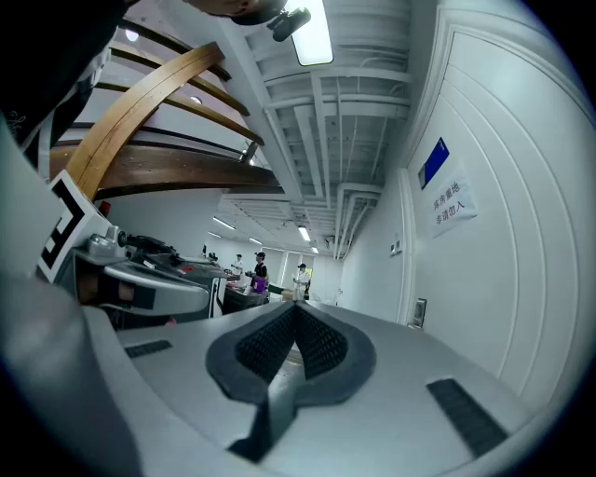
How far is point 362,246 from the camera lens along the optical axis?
232.8 cm

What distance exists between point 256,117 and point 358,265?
2.67m

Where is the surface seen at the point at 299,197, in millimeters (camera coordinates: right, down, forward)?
(27, -573, 2175)

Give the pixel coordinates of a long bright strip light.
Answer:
[318, 32]

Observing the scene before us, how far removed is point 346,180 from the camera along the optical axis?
5.344 ft

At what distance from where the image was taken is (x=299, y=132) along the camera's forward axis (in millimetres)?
1314

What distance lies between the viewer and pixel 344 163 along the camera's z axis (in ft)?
5.09

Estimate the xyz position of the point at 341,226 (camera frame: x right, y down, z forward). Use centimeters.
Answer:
(87.5, -13.2, 275.2)

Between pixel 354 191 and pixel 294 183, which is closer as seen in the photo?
pixel 354 191

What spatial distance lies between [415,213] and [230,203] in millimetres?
3306

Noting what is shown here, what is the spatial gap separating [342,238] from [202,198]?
2.93 m

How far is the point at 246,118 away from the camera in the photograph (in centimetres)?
100.9

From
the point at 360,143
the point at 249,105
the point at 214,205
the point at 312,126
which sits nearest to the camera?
the point at 249,105

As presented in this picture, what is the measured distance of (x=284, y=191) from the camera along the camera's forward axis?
2107 millimetres

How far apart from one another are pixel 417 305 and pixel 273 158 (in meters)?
1.75

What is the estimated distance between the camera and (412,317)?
0.55 metres

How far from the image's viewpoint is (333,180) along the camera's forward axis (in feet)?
6.26

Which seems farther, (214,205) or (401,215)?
(214,205)
